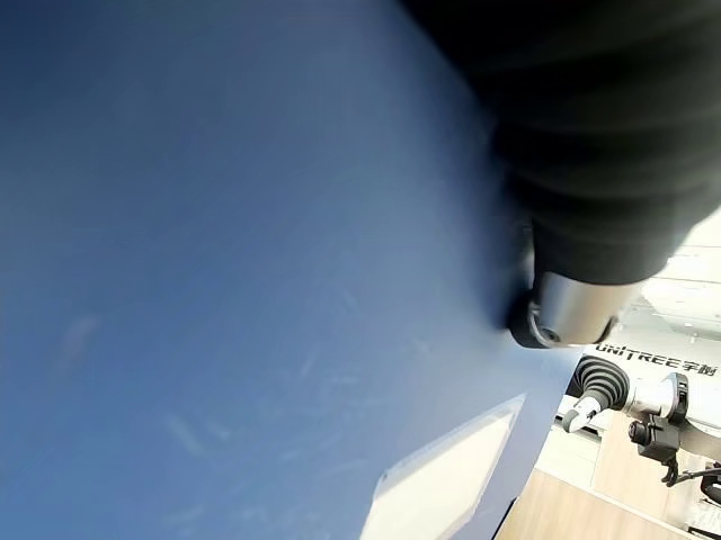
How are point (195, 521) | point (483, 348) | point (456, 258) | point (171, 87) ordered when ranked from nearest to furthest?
point (171, 87) → point (195, 521) → point (456, 258) → point (483, 348)

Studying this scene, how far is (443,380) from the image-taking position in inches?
3.78

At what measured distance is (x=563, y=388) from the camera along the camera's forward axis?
15.3 cm

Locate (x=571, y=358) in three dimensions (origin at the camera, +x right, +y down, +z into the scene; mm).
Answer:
(76, 26, 131)

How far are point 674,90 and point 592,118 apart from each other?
0.01 meters

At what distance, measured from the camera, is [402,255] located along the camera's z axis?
0.07m

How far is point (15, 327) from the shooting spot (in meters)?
0.03

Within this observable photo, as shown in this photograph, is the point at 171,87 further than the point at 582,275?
No

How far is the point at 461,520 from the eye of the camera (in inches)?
5.60

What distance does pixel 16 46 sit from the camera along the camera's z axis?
30 mm

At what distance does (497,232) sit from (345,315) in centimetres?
4.3

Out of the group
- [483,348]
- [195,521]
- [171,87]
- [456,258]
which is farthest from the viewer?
[483,348]

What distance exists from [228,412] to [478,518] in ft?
0.48

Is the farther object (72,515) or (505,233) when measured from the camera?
(505,233)

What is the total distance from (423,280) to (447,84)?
0.119 ft

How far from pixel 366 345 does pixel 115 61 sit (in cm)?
5.6

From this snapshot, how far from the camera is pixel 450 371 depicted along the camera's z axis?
0.316 ft

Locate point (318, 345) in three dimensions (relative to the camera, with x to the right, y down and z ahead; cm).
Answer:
(-0.9, 1.0, 6.0)

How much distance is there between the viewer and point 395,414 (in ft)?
0.28

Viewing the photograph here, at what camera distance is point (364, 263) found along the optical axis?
0.06m

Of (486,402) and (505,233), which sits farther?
(486,402)

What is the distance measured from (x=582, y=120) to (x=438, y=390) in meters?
0.07

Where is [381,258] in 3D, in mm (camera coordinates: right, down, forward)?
(2, -6, 62)
